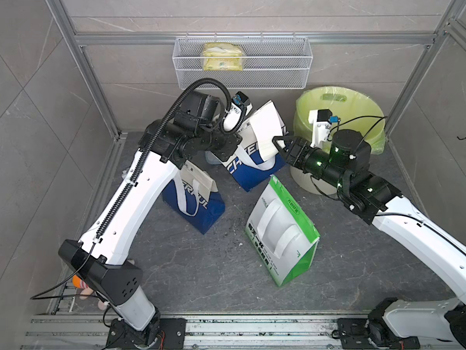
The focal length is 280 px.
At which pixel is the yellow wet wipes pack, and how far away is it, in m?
(217, 56), 0.888 m
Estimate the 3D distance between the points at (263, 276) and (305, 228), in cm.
27.2
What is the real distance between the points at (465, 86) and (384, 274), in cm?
61.9
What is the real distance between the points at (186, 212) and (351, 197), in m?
0.498
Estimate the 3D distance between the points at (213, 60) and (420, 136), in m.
0.814
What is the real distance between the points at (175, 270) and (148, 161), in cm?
52.7
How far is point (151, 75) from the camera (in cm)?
105.6
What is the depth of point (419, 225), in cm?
47.4
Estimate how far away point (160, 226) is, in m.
0.954
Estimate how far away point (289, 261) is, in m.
0.725
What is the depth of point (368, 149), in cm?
51.6
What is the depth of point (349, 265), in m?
0.874
